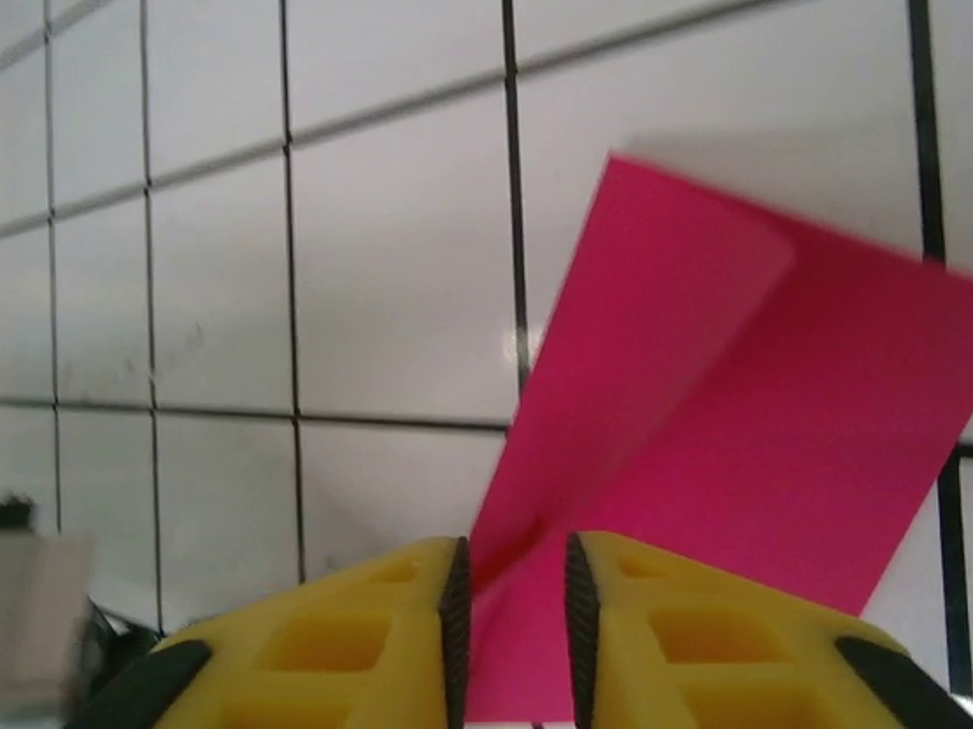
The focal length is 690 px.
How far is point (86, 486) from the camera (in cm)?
34.6
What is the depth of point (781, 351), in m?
0.153
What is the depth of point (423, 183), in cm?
21.5
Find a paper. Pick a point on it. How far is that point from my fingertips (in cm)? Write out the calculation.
Where the fingertips would meet: at (519, 571), depth ~ 9.3 cm
Paper: at (759, 379), depth ~ 15.6 cm
Ahead = object depth - fingertip depth = 15.6 - 9.3 = 6.3 cm
Right of the fingertips ~ 5.6 cm
Down from the fingertips ~ -2.0 cm
Total distance = sqrt(ahead**2 + right**2 + down**2) = sqrt(6.3**2 + 5.6**2 + (-2.0)**2) = 8.7 cm
